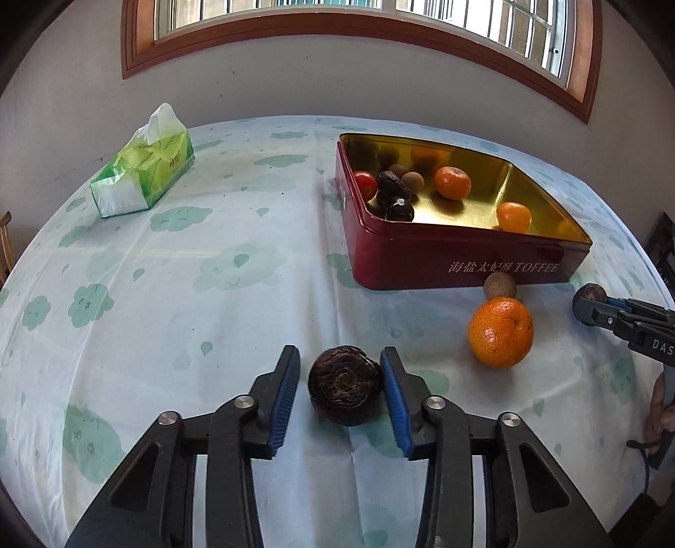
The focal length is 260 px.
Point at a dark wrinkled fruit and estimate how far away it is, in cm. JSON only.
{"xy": [344, 385], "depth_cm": 10.2}
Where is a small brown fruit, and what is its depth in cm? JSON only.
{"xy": [499, 286], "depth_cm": 15.1}
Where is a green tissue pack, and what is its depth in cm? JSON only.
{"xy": [144, 173], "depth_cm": 19.9}
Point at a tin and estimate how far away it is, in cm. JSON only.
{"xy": [464, 261], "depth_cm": 15.3}
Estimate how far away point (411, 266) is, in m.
0.153
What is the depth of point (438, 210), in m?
0.241
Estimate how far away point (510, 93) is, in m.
0.475
